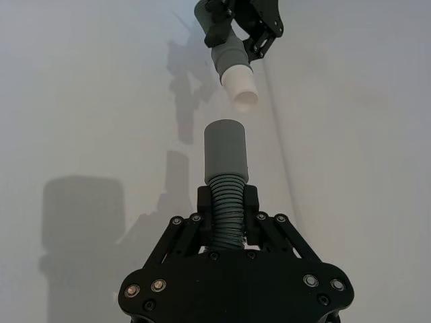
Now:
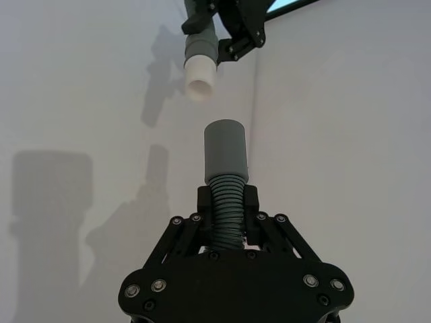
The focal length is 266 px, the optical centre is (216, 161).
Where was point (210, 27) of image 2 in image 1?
[232, 33]
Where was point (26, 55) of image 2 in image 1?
[71, 114]
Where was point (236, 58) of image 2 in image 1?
[261, 55]
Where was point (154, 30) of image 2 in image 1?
[165, 49]
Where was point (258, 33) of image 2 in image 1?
[275, 23]
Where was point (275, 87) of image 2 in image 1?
[285, 66]
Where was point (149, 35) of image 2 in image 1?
[162, 55]
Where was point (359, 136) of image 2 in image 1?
[389, 93]
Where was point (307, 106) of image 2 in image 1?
[324, 77]
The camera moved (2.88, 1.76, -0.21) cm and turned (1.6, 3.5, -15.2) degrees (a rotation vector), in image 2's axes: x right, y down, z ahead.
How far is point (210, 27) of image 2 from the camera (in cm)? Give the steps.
Match in image 1: (232, 33)
Lens distortion: small
Corrected for the turn = (232, 33) rotated by (-1.6, -3.5, 15.2) degrees = (247, 49)
Parallax in x = 247 - 210 = 37 px
Pixels from centre = 247 - 216 = 31 px
Depth = (focal length * move right - pixels from centre * move ahead) / parallax = (266 * 2.88 - 31 * (-0.21)) / 37 = (766.08 - (-6.51)) / 37 = 772.59 / 37 = 20.9 cm
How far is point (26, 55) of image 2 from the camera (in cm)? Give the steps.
Match in image 1: (71, 114)
Lens distortion: small
Corrected for the turn = (71, 114) rotated by (-1.6, -3.5, 15.2) degrees = (68, 81)
Parallax in x = 68 - 26 = 42 px
Pixels from centre = 68 - 216 = -148 px
Depth = (focal length * move right - pixels from centre * move ahead) / parallax = (266 * 2.88 - (-148) * (-0.21)) / 42 = (766.08 - 31.08) / 42 = 735 / 42 = 17.5 cm
